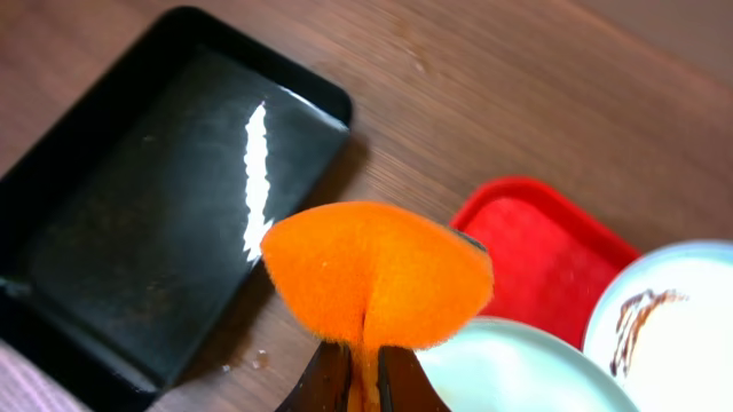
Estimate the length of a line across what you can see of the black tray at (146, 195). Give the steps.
Actual size ≈ 27.2 cm
Opposite edges: (31, 360), (257, 43)
Size in pixels = √((257 − 31)² + (360 − 43)²) = 389 px
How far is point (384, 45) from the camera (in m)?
0.35
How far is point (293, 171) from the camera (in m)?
0.31
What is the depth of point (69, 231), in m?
0.29
